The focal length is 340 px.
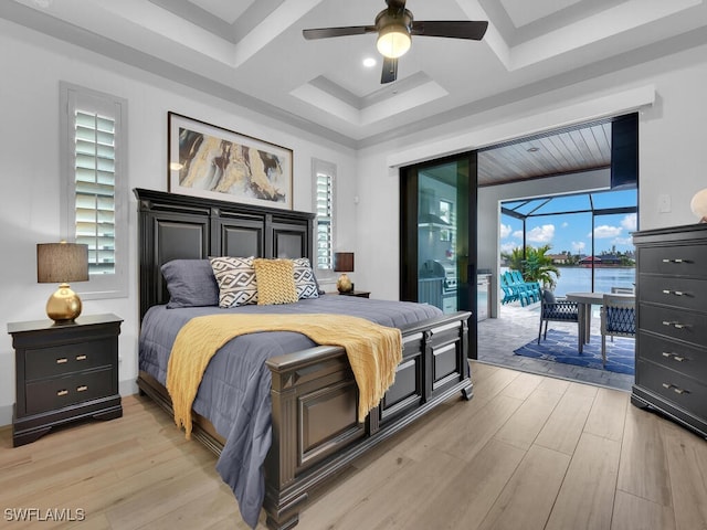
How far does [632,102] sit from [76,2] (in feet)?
13.7

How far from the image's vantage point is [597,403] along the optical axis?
2.68 metres

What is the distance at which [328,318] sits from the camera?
6.92 feet

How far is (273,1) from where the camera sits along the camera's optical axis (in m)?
2.60

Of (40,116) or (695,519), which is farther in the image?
(40,116)

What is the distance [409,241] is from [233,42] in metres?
2.89

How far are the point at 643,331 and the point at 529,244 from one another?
21.0 feet

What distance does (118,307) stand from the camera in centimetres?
284

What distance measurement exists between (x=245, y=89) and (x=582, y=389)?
14.0 feet

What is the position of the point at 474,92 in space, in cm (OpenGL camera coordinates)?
(125, 178, -351)

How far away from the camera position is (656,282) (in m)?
2.48

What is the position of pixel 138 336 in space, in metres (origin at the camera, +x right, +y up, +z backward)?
(-1.83, -0.61, -2.91)

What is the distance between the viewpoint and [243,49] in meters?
2.99

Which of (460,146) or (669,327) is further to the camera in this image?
(460,146)

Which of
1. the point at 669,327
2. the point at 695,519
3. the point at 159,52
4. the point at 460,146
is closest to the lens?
the point at 695,519

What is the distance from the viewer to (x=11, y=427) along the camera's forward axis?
235 cm

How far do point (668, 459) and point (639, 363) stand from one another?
0.89 m

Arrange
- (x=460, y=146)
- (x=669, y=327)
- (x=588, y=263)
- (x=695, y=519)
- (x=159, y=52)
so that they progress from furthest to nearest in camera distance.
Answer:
(x=588, y=263)
(x=460, y=146)
(x=159, y=52)
(x=669, y=327)
(x=695, y=519)

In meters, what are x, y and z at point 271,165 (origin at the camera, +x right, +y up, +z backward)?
(-0.95, 1.15, -3.92)

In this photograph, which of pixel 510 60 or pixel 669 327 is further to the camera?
pixel 510 60

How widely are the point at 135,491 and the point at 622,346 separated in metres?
5.33

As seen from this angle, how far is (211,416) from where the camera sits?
69.7 inches

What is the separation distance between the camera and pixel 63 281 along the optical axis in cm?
221
